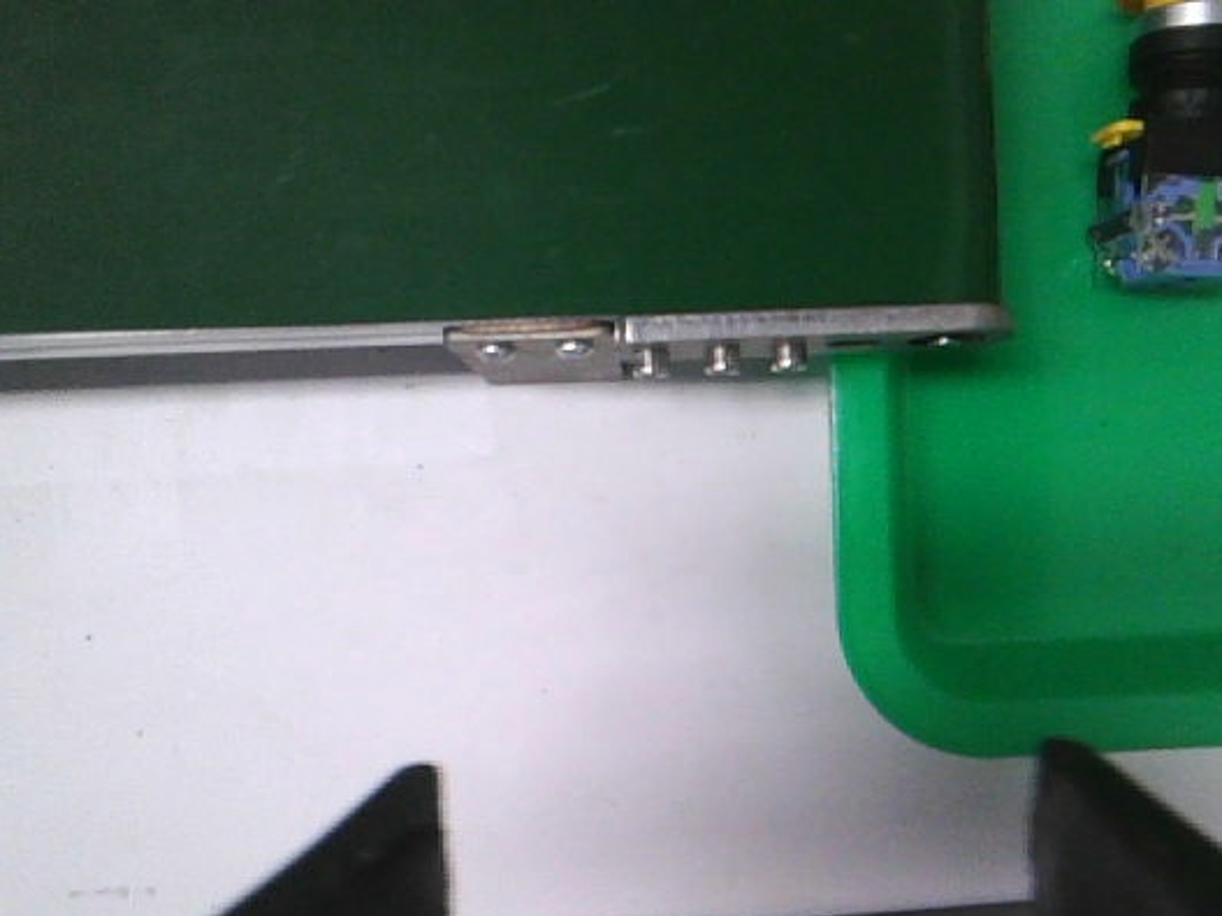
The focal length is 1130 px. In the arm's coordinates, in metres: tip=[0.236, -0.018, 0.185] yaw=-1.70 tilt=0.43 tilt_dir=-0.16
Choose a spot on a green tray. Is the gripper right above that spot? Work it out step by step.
Green tray: pixel (1153, 520)
Where the gripper would land: (740, 706)
Offset right in the picture ≈ 0.108 m
Offset up in the picture ≈ 0.044 m
Picture right, in the arm's axes = (cos(yaw), sin(yaw)) = (cos(-1.70), sin(-1.70)) = (-0.129, -0.992)
Picture up, in the arm's axes = (-sin(yaw), cos(yaw)) = (0.992, -0.129)
Move = offset right · picture right + offset up · picture up = 0.108 · (-0.129, -0.992) + 0.044 · (0.992, -0.129) = (0.030, -0.113) m
New position = tip + move = (0.236, -0.018) + (0.030, -0.113) = (0.266, -0.131) m
Length of the move = √(0.030² + (-0.113)²) = 0.117 m
Lined up (within 0.02 m)? 0.117 ≥ 0.02, so no
